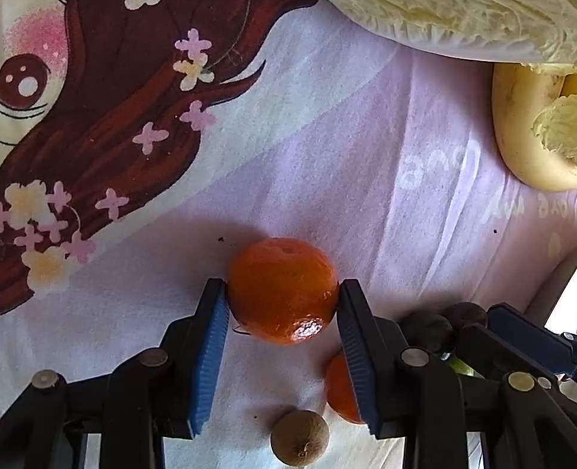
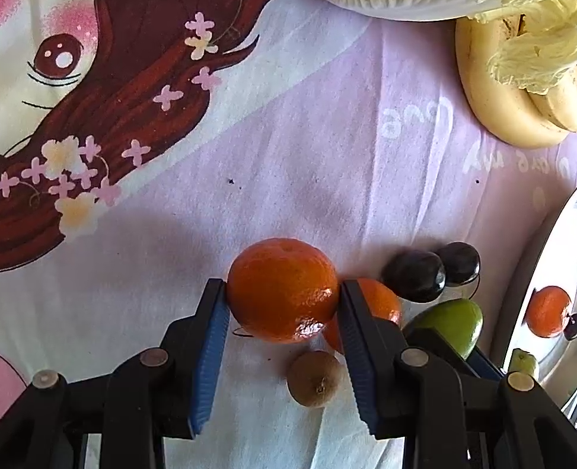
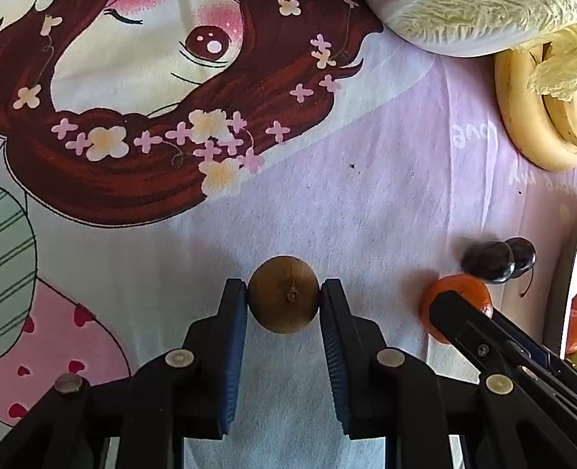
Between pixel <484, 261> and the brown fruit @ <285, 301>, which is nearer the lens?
the brown fruit @ <285, 301>

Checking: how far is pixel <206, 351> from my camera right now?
85 millimeters

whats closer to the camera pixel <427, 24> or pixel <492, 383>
pixel <492, 383>

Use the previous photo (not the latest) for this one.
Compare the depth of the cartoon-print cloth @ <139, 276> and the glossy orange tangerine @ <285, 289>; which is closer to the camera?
the glossy orange tangerine

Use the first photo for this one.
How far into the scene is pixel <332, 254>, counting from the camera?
176 millimeters

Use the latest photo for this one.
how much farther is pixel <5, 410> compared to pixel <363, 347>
29 millimeters

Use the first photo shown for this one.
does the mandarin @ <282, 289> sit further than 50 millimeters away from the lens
yes

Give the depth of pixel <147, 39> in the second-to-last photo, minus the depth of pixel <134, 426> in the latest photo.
97 millimeters

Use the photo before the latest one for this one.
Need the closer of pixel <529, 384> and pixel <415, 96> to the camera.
pixel <529, 384>

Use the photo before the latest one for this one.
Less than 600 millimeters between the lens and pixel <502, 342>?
yes

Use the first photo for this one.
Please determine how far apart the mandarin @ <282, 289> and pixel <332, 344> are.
84 millimeters

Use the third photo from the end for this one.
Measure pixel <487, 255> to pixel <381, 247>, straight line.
100 millimeters

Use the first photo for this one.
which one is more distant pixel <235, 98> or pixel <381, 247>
pixel <381, 247>

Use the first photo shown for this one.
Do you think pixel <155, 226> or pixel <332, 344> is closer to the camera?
pixel <155, 226>

